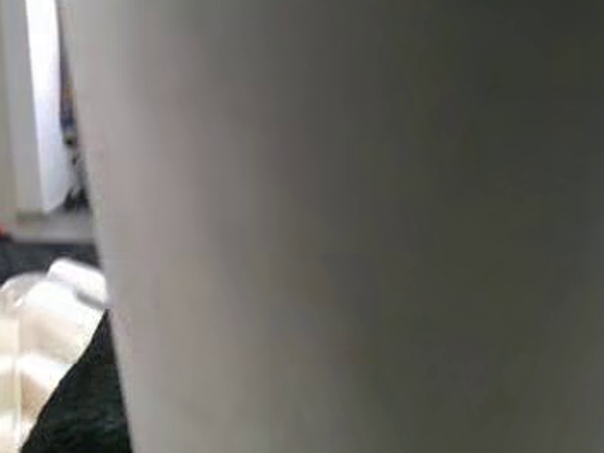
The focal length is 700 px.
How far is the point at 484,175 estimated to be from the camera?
46mm

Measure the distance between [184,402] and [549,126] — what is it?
3.5cm

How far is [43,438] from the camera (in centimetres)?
7.2

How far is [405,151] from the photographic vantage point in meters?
0.04

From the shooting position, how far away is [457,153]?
0.148 feet

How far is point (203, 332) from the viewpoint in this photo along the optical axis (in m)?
0.05

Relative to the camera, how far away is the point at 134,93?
49 mm

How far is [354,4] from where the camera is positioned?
0.139 ft

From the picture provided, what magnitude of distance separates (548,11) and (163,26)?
2.4 cm

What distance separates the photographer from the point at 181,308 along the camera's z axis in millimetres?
54

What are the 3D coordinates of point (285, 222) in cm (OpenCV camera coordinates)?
(-0.1, 0.0, 4.8)

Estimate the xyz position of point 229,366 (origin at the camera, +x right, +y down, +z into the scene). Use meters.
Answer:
(-0.006, 0.011, 0.053)

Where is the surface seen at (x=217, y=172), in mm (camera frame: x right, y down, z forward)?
(-6, -4, 48)

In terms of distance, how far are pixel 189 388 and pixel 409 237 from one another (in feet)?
0.07

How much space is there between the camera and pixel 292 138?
0.150ft

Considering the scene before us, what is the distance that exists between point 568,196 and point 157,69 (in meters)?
0.03
